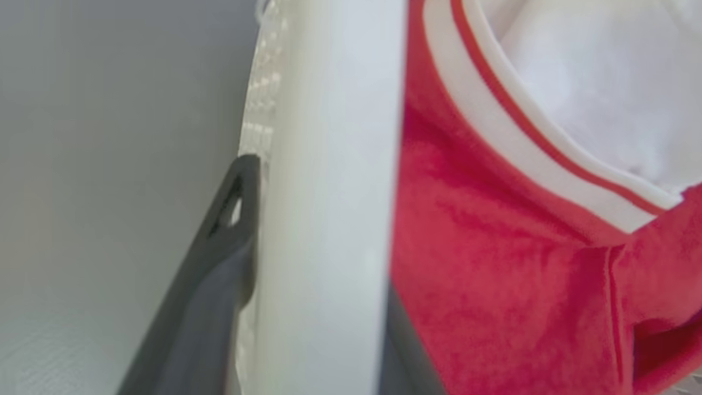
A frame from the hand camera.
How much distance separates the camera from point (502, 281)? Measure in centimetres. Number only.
15.3
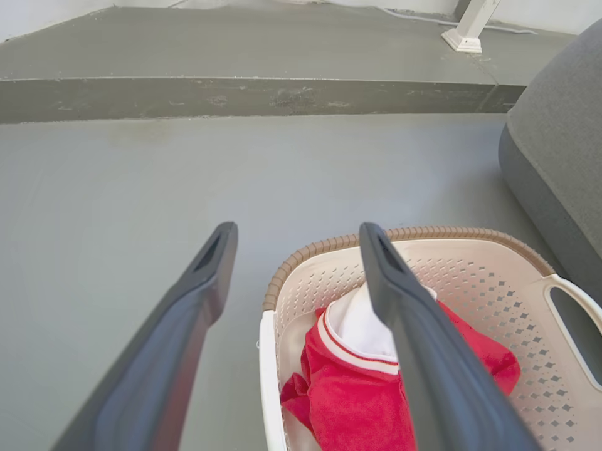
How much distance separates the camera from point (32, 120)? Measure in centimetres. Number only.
45.2
